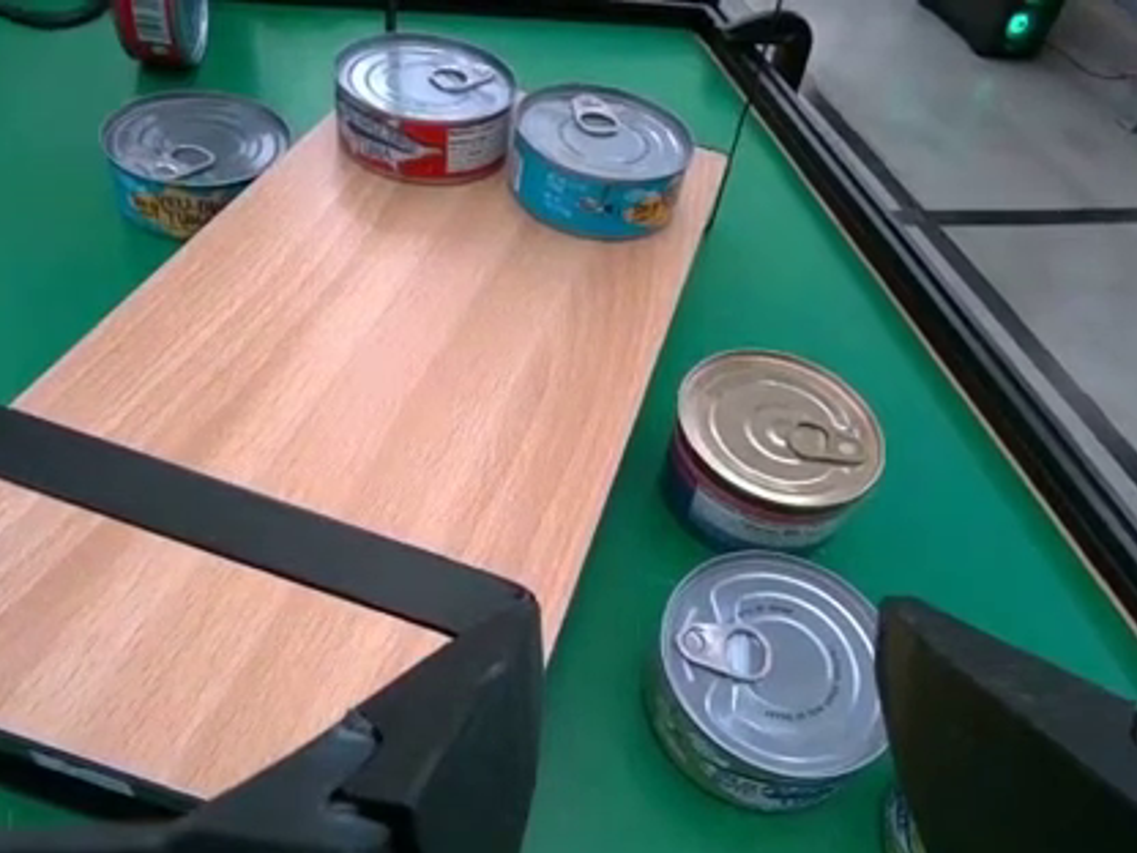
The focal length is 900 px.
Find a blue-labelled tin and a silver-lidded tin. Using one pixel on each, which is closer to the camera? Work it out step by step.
Blue-labelled tin: pixel (602, 146), depth ~ 41.2 cm
Silver-lidded tin: pixel (766, 720), depth ~ 28.9 cm
Depths: 28.9 < 41.2
Answer: silver-lidded tin
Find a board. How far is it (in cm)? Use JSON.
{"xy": [384, 351], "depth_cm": 34.1}
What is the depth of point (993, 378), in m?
0.457
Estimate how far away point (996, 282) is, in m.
2.266
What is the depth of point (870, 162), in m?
2.585
